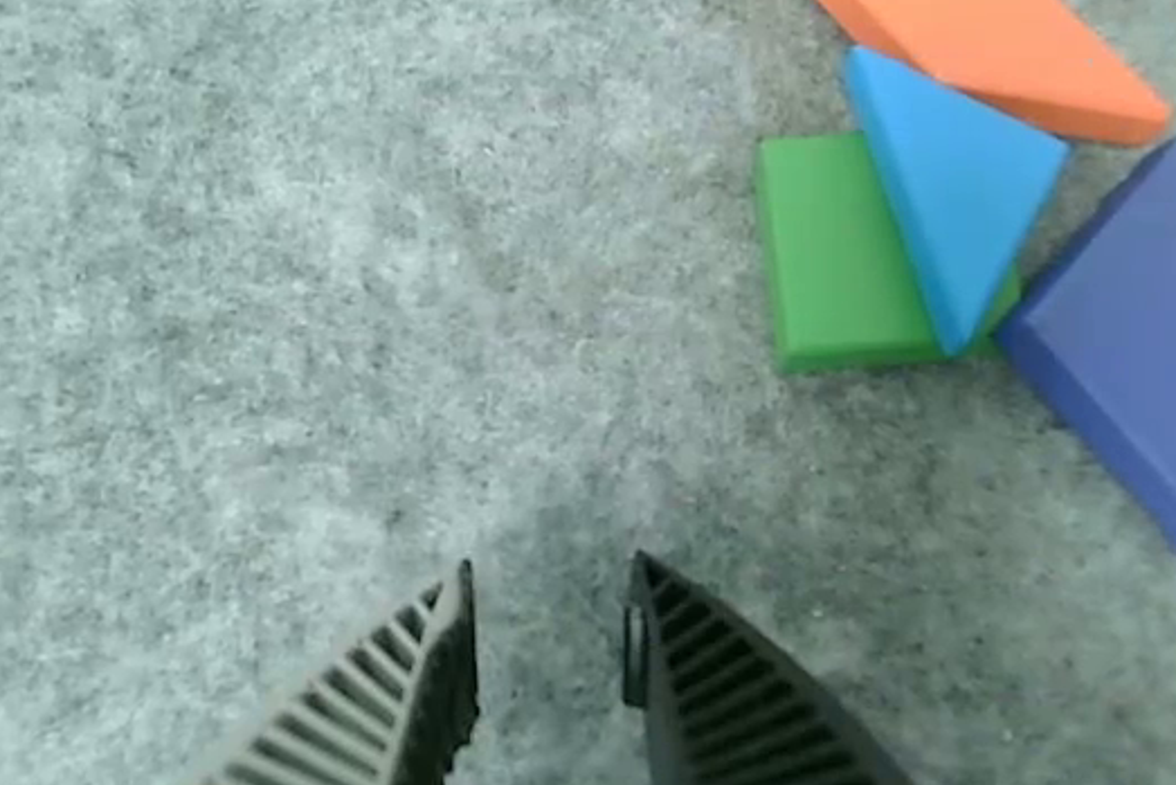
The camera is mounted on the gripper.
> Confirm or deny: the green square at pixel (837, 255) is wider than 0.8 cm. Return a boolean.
true
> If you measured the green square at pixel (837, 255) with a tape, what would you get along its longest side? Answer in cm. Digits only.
3
